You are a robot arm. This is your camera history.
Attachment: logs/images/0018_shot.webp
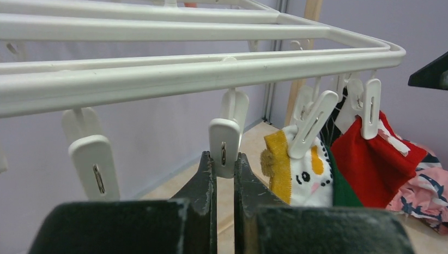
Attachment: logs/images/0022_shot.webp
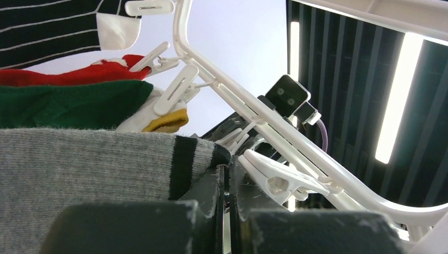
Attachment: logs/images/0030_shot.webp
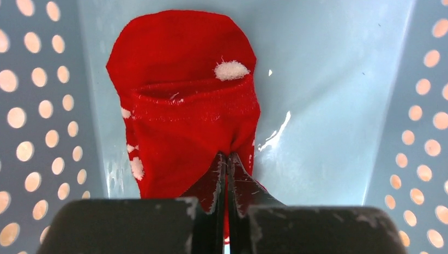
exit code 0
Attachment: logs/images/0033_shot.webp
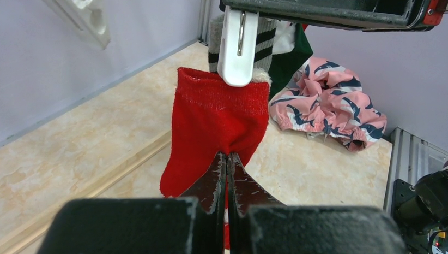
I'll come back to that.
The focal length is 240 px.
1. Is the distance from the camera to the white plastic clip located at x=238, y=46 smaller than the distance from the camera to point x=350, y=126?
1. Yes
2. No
1
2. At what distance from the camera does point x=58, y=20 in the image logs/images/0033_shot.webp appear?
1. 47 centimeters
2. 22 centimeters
1
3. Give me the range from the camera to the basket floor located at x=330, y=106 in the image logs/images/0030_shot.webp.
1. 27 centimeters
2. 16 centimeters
2
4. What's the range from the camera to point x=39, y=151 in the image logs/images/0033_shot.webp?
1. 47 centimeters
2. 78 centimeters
1
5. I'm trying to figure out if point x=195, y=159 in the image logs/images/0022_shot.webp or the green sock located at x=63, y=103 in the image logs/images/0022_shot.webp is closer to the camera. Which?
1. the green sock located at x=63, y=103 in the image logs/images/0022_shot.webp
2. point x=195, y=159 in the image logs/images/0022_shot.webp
2
